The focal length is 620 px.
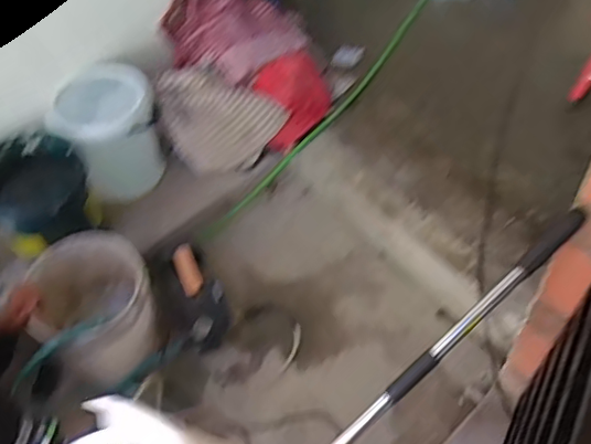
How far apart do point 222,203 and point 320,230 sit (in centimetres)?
31.4

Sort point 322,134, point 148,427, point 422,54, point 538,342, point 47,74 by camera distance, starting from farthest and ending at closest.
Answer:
point 422,54 → point 322,134 → point 47,74 → point 538,342 → point 148,427

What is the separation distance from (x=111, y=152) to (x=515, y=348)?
1.17 m

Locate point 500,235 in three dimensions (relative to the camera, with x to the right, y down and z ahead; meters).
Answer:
(0.518, 0.035, 1.569)

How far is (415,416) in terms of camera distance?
1560 mm

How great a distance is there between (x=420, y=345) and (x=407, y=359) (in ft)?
0.20

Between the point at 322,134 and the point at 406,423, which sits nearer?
the point at 406,423

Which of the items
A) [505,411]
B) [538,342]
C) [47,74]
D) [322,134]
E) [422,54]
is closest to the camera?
[538,342]

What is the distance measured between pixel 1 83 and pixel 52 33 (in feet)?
0.66

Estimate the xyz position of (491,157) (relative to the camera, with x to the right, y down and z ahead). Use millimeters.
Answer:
(543, -179, 1720)

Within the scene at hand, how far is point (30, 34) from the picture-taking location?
1728mm

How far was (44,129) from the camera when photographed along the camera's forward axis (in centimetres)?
171.8

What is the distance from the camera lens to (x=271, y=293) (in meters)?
1.73

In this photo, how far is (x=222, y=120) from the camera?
184.8cm

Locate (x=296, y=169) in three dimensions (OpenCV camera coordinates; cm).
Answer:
(0.2, -16.3, 193.1)

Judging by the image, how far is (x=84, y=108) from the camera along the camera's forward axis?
68.53 inches

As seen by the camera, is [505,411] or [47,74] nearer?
[505,411]

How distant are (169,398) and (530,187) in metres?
1.11

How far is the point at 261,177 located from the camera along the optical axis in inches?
76.12

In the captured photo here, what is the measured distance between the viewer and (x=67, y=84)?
5.853 ft

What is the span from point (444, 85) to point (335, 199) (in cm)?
77.4

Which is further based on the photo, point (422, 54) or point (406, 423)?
point (422, 54)

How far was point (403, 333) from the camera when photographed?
5.751 feet
